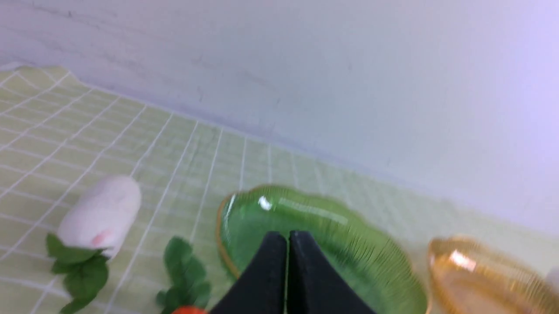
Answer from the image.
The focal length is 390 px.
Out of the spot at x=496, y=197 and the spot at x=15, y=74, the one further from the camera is the spot at x=496, y=197.
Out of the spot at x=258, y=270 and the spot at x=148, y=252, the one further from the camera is the spot at x=148, y=252.
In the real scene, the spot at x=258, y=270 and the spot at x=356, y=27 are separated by 651 mm, point to point.
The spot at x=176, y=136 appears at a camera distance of 709 mm.
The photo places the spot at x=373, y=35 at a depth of 679 mm.
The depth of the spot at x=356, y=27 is 675 mm.
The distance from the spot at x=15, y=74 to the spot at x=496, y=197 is 958 mm.
